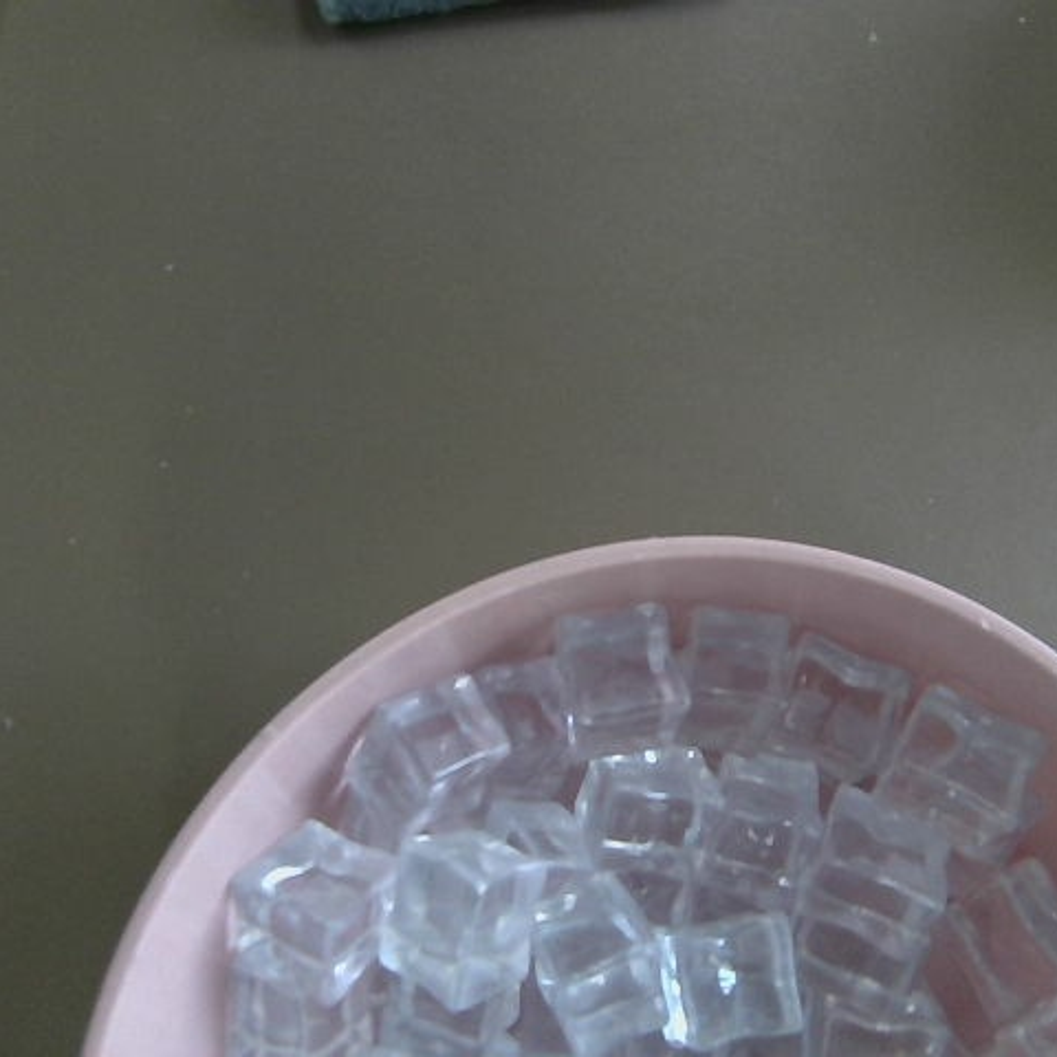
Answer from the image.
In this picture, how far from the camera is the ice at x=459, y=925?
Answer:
18.9 centimetres
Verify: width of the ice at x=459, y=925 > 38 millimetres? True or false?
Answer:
false
